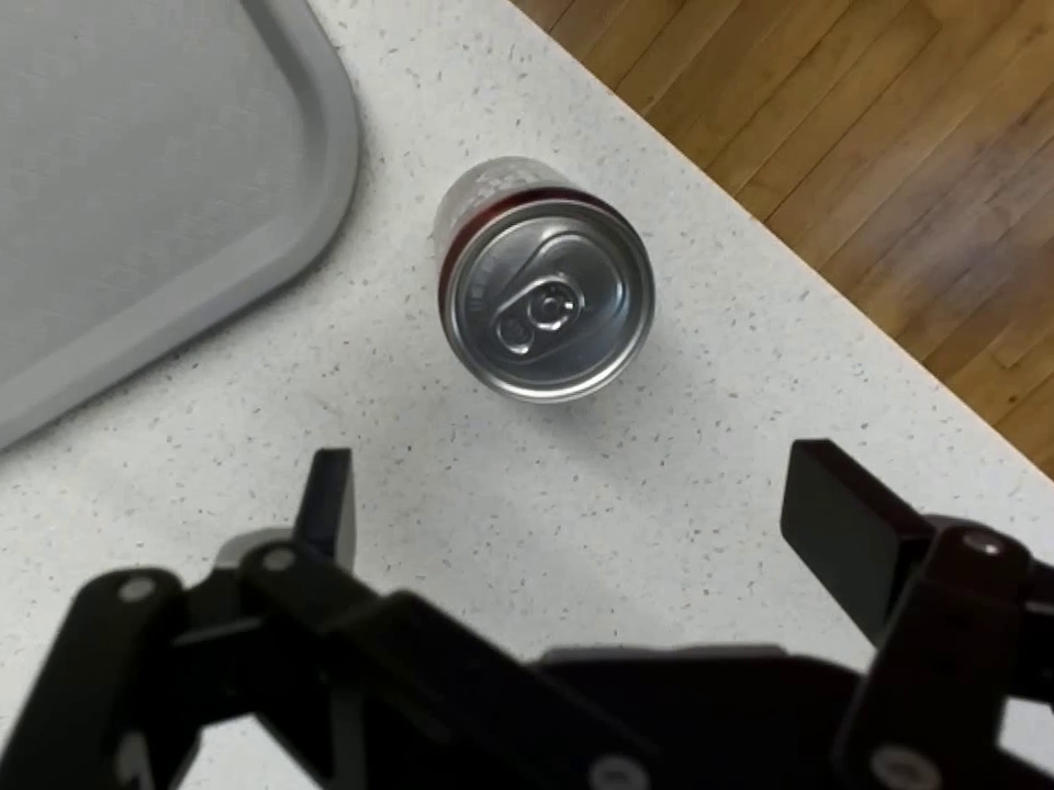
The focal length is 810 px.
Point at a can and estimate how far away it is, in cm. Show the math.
Position in the image: (546, 292)
Edge pixels: (438, 288), (650, 269)
Span in the image = √((650 - 438)² + (288 - 269)²) = 213 px
Physical span ≈ 5.3 cm
Depth = focal length × physical span / span in the image = 810 × 5.3 / 213 = 20.2 cm
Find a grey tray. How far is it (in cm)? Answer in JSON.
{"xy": [29, 179], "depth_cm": 29.8}
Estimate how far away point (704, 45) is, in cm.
101.4
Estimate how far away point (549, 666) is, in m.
0.096
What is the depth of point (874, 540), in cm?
13.0
